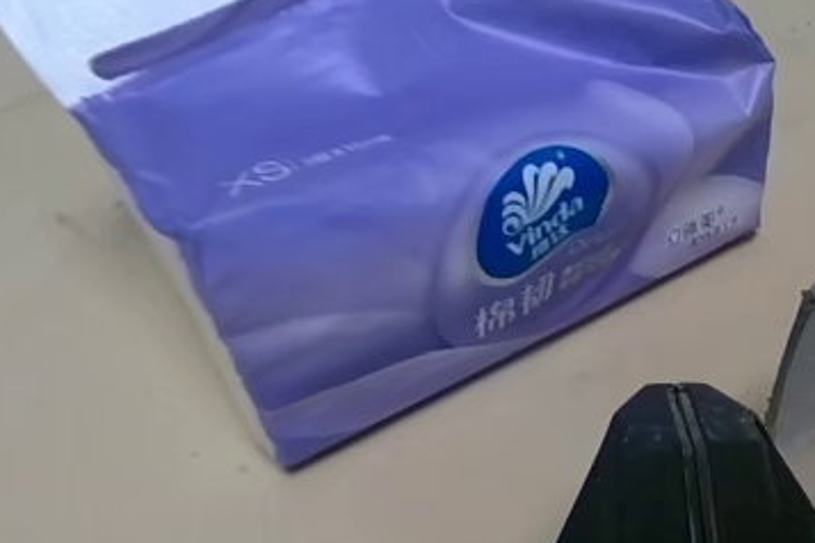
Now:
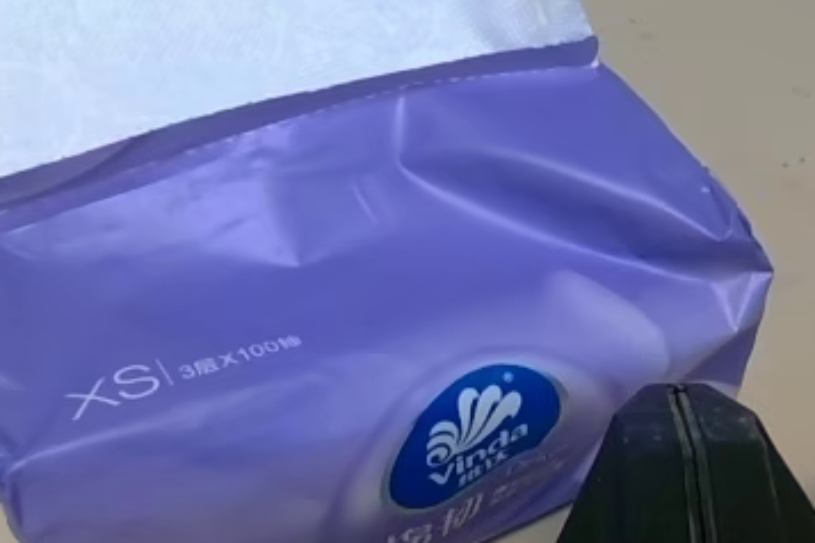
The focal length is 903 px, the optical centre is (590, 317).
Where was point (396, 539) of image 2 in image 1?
[486, 312]
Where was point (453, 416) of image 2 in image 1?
[520, 187]
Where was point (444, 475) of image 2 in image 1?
[518, 245]
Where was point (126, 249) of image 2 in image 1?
[246, 83]
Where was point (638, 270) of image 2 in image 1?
[657, 70]
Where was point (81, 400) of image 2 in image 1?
[231, 185]
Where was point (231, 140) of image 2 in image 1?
[313, 1]
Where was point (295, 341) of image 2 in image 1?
[387, 137]
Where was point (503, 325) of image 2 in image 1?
[551, 119]
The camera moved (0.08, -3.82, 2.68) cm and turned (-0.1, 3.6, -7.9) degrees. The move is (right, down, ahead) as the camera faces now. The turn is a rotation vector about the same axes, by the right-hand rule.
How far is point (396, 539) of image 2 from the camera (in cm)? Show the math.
Match in image 1: (486, 312)
Lens distortion: small
Corrected for the turn = (486, 312) rotated by (0.1, -3.6, 7.9) degrees = (430, 292)
Parallax in y = 292 - 539 = -247 px
Pixels from centre = 292 - 317 = -25 px
Depth = (focal length · move down - pixels from centre · move ahead) / parallax = (903 · (-3.82) - (-25) · 2.68) / (-247) = (-3449.46 - (-67)) / (-247) = -3382.46 / (-247) = 13.7 cm
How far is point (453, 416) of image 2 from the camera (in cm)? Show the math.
Match in image 1: (520, 187)
Lens distortion: small
Corrected for the turn = (520, 187) rotated by (0.1, -3.6, 7.9) degrees = (482, 172)
Parallax in y = 172 - 416 = -244 px
Pixels from centre = 172 - 317 = -145 px
Depth = (focal length · move down - pixels from centre · move ahead) / parallax = (903 · (-3.82) - (-145) · 2.68) / (-244) = (-3449.46 - (-388.6)) / (-244) = -3060.86 / (-244) = 12.5 cm
